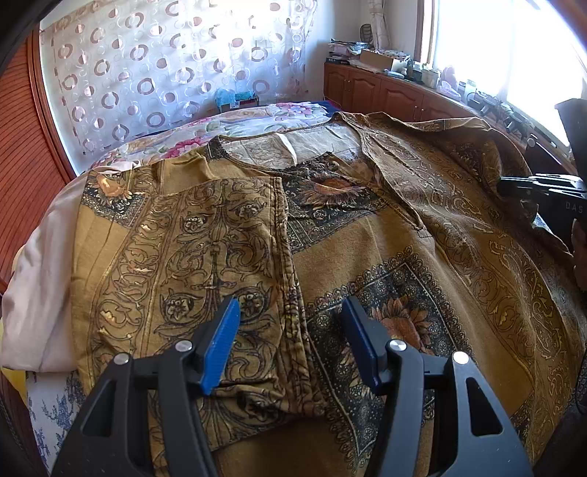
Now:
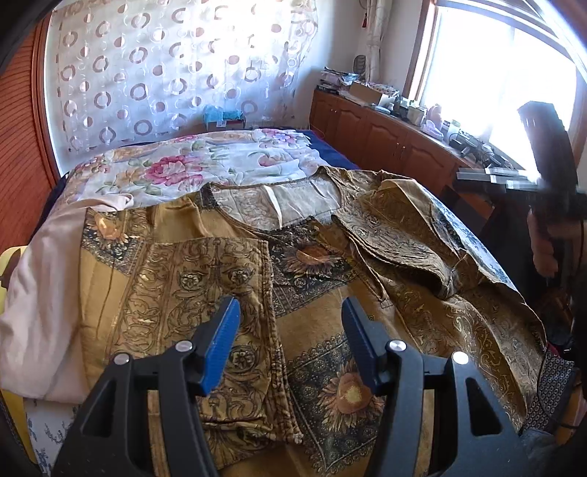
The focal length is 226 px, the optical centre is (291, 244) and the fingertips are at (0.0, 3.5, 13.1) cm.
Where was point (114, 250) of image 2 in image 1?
[116, 205]
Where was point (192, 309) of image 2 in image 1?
[194, 252]
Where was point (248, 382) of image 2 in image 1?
[255, 332]
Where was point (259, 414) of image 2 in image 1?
[268, 375]
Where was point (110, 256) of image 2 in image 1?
[111, 211]
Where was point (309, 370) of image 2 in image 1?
[333, 316]
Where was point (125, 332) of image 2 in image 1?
[116, 281]
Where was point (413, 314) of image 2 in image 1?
[456, 248]
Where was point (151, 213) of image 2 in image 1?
[157, 169]
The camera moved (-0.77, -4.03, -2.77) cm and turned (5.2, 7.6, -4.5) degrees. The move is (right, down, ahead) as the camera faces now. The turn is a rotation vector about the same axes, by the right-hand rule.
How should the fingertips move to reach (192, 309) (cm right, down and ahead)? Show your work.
In image 1: (194, 252)
Lens distortion: too large to triangulate
Depth by eye: about 16.3 cm
Right of the camera: about -7.9 cm
Down from the camera: about 5.3 cm
From the fingertips = (right, down, depth) - fingertips = (-7.9, 5.3, 16.3) - (0.0, 3.5, 13.1) = (-7.9, 1.8, 3.2) cm
Is that point where the fingertips would close? no
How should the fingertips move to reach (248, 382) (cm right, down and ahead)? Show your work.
In image 1: (255, 332)
Lens distortion: too large to triangulate
Depth by eye: about 13.0 cm
Right of the camera: about -2.9 cm
Down from the camera: about 9.3 cm
From the fingertips = (right, down, depth) - fingertips = (-2.9, 9.3, 13.0) - (0.0, 3.5, 13.1) = (-2.9, 5.8, -0.1) cm
Is that point where the fingertips would close? no
